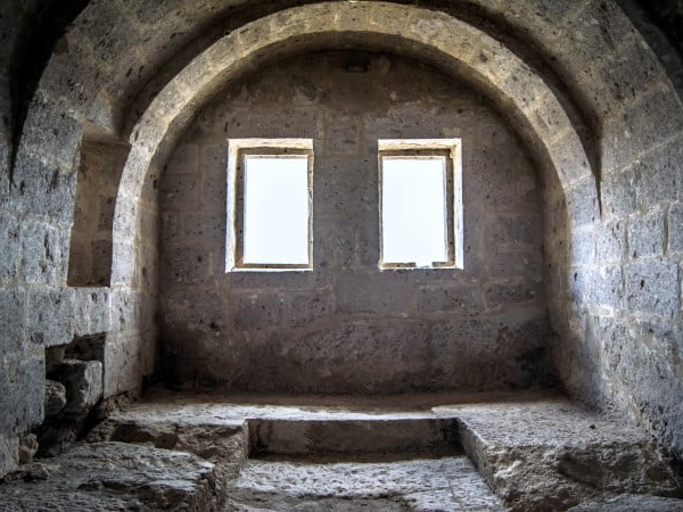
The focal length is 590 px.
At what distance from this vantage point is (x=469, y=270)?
3484 millimetres

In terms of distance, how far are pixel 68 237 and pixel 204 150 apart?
126 centimetres

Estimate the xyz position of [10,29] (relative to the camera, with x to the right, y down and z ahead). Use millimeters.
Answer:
(-1051, -722, 1905)

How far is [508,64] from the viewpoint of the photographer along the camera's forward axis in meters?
2.99

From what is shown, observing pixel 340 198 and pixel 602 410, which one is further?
pixel 340 198

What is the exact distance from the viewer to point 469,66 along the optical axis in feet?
10.8

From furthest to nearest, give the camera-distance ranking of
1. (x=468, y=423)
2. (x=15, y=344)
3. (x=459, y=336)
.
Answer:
(x=459, y=336) > (x=468, y=423) > (x=15, y=344)

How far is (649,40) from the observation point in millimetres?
2123

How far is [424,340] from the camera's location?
3.45 meters

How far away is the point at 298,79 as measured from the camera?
3546 mm

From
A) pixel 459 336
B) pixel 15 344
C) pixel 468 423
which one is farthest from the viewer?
pixel 459 336

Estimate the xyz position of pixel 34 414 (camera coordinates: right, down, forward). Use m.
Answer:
(-1.10, 0.57, 2.15)

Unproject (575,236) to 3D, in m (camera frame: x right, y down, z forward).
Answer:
(1.24, -0.11, 3.12)

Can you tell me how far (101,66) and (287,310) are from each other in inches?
64.9

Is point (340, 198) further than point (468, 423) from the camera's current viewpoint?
Yes

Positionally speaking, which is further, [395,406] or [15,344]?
[395,406]

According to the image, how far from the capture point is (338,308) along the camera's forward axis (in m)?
3.46

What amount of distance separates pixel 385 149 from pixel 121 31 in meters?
1.74

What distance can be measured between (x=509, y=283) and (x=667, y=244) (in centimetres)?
128

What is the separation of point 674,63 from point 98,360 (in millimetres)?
2657

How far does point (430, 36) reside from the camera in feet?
10.3

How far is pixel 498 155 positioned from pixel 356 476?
2048mm

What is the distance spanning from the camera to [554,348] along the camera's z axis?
11.1ft
